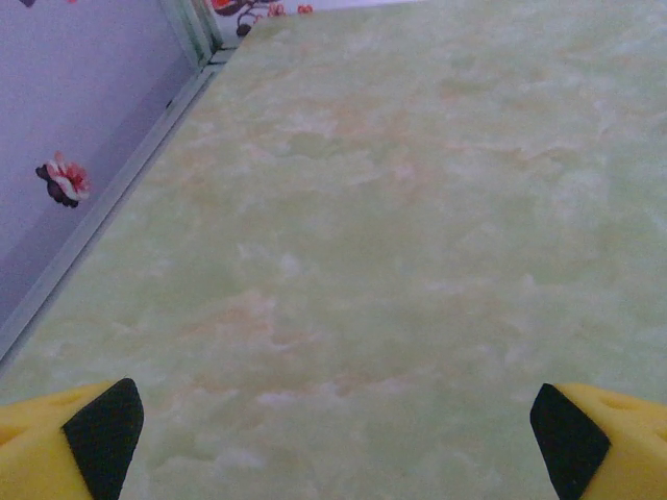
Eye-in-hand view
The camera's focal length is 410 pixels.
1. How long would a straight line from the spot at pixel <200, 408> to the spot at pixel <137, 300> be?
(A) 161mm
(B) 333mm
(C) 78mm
C
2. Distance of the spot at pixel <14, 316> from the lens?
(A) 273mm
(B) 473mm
A
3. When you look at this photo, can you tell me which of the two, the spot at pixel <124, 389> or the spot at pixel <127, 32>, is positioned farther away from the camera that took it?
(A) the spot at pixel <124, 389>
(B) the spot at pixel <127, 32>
B
